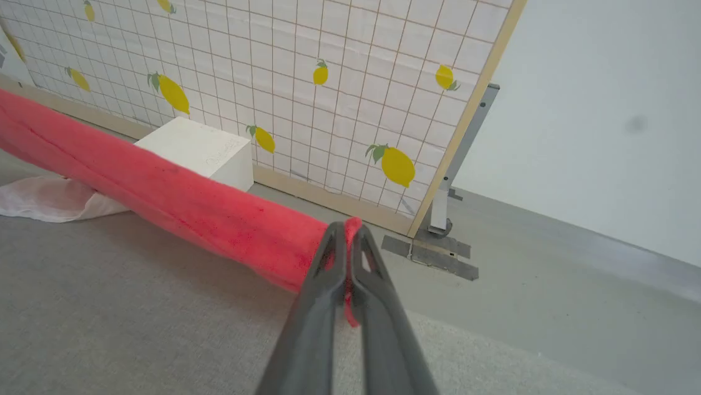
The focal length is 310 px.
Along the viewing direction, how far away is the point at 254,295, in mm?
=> 258mm
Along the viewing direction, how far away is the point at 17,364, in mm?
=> 177mm
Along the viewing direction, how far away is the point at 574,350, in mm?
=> 680mm
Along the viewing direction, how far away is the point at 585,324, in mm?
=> 735mm
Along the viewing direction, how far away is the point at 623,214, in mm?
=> 803mm
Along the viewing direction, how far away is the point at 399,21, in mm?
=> 528mm
